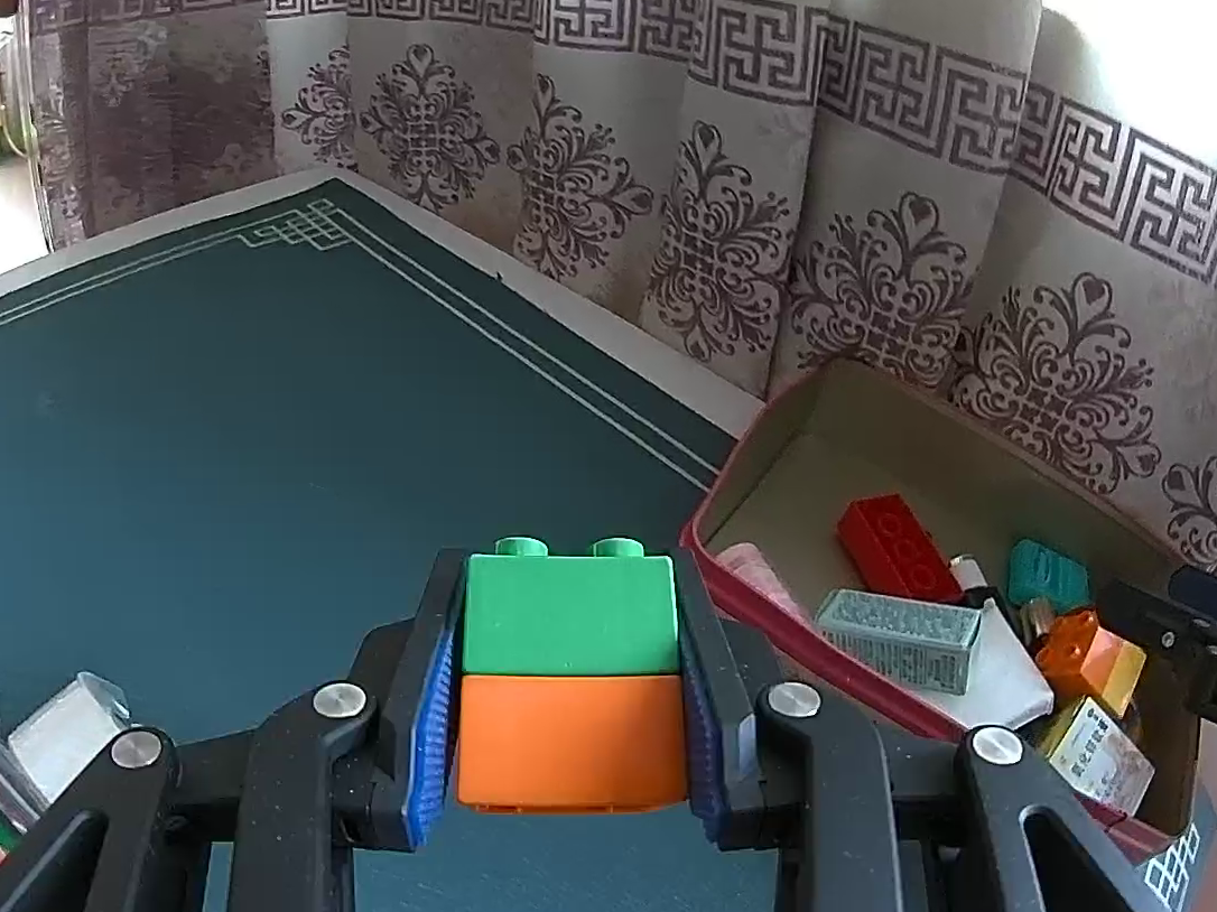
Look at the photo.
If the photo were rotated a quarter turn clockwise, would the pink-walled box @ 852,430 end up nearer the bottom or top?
bottom
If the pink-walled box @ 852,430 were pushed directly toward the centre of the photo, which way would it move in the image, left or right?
left
